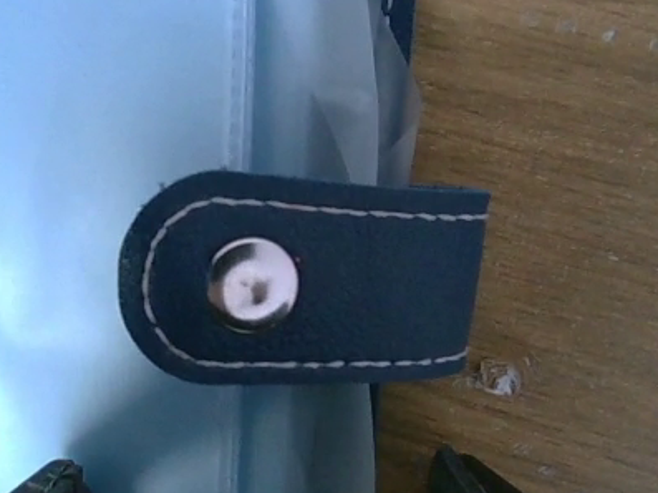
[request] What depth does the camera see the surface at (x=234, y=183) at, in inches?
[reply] 2.5 inches
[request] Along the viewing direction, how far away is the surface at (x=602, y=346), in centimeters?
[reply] 9.4 centimeters
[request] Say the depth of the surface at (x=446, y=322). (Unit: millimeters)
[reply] 76 millimeters
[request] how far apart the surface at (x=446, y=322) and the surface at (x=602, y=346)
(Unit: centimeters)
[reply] 3.0 centimeters
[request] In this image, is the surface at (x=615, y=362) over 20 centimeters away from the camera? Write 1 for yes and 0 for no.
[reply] 0
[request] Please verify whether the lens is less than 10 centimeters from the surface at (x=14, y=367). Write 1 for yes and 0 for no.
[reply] 1
